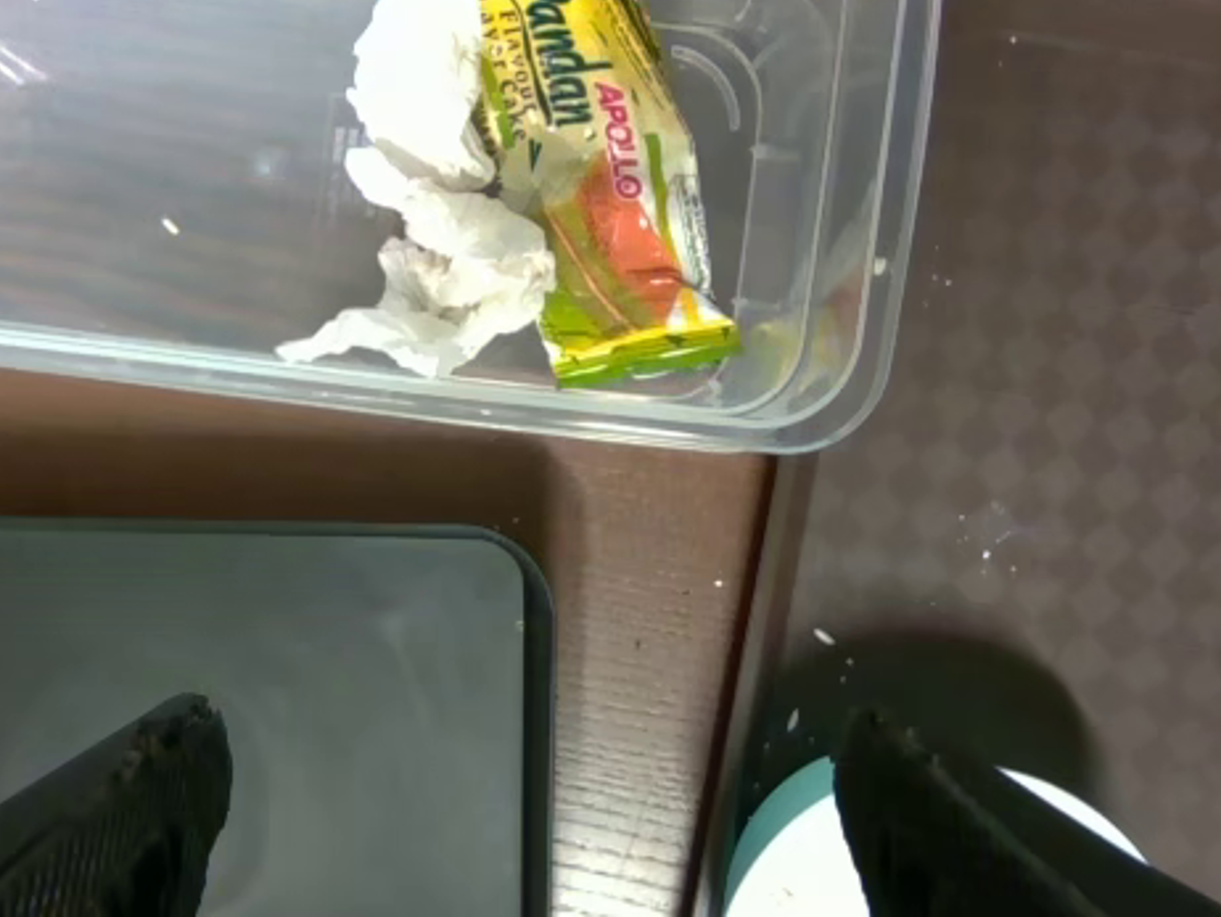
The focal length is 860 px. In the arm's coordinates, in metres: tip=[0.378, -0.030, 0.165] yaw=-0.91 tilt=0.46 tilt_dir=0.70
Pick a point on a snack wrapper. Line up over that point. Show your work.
Snack wrapper: pixel (585, 133)
Going straight down, the gripper lands at: (537, 555)
Gap right in the picture ~ 0.013 m
Gap up in the picture ~ 0.122 m
Picture right, in the arm's axes = (cos(yaw), sin(yaw)) = (cos(-0.91), sin(-0.91)) = (0.614, -0.790)
Picture up, in the arm's axes = (-sin(yaw), cos(yaw)) = (0.790, 0.614)
Move = gap right * picture right + gap up * picture up = 0.013 * (0.614, -0.790) + 0.122 * (0.790, 0.614) = (0.104, 0.065) m
Goal = tip + move = (0.378, -0.030) + (0.104, 0.065) = (0.482, 0.035) m
Length of the move = sqrt(0.104**2 + 0.065**2) = 0.123 m
Lined up already (within 0.02 m)? 0.123 >= 0.02, so no
